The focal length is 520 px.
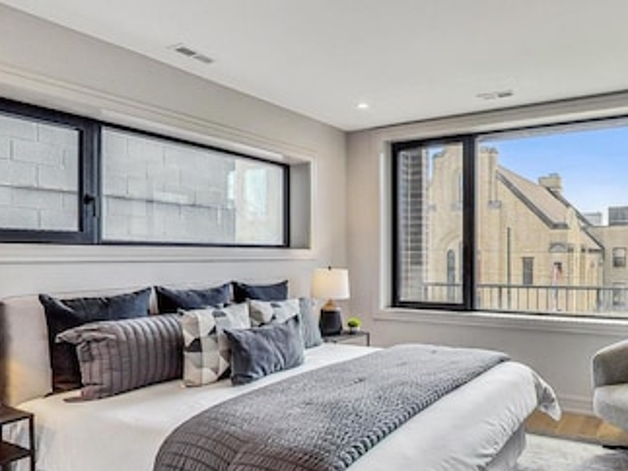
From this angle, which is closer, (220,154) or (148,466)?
(148,466)

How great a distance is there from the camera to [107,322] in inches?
120

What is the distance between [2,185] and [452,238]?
136 inches

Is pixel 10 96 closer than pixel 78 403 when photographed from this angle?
No

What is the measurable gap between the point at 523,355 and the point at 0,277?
369 centimetres

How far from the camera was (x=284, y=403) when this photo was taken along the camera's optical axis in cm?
229

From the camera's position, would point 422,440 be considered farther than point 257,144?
No

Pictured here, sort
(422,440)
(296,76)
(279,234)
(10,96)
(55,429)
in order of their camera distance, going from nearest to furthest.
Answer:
(422,440) → (55,429) → (10,96) → (296,76) → (279,234)

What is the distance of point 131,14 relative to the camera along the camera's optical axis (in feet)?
9.98

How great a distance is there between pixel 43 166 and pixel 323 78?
184 centimetres

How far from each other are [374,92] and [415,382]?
2.42 m

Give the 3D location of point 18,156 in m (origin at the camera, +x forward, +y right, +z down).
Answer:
(3.30, -1.60, -0.43)

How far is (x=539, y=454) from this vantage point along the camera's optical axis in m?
3.17

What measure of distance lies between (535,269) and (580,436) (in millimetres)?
1529

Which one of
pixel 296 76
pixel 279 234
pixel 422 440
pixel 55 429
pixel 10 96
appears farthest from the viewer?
pixel 279 234

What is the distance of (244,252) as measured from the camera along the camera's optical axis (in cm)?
433

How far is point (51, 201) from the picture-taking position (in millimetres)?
3417

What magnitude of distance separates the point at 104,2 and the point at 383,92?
6.50ft

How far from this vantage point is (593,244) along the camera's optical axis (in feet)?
13.4

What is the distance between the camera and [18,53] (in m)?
3.09

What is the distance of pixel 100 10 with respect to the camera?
3.02m

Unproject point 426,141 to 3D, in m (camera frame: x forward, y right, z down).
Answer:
(5.06, 1.16, -0.93)

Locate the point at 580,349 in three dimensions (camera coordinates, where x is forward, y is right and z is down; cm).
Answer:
(388, 220, 94)
